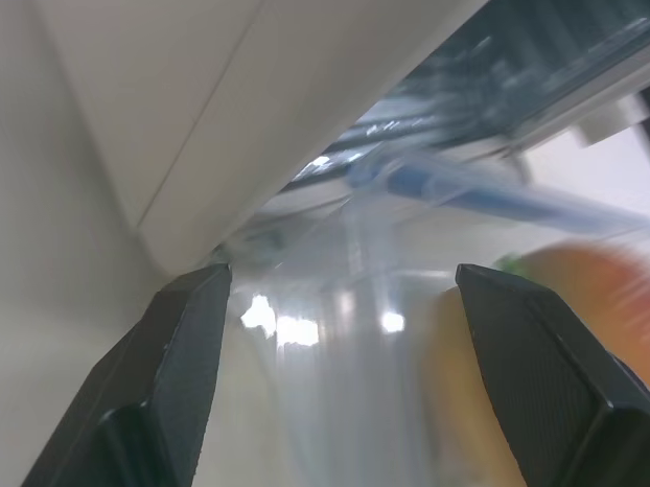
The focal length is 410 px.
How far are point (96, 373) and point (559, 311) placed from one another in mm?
76

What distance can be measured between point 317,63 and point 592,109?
0.837 feet

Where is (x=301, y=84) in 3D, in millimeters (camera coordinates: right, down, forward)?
(-4, -29, 75)

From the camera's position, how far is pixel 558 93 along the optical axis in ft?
0.865

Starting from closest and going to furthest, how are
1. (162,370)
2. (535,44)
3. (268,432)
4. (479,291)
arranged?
(162,370)
(479,291)
(268,432)
(535,44)

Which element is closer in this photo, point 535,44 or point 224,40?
point 224,40

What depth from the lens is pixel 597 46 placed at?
0.815 ft

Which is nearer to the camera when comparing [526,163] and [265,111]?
[265,111]

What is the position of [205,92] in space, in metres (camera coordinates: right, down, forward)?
(-0.026, -0.032, 0.088)

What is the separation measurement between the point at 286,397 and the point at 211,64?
110 mm

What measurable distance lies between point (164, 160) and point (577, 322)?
0.097 metres

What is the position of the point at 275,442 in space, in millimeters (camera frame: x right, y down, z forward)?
(-17, 67, 137)

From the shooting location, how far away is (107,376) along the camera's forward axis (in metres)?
0.060

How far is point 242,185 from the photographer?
0.302 feet

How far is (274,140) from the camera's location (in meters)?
0.082

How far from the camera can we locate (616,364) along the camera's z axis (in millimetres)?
61

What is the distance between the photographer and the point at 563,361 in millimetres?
63

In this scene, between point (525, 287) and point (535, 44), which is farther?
point (535, 44)

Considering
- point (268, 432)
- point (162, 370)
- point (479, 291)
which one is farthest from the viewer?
point (268, 432)

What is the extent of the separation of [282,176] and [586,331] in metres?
0.062

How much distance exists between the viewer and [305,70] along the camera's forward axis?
0.073m

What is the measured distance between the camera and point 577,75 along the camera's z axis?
0.258 metres

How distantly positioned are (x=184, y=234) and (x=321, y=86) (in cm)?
6.1
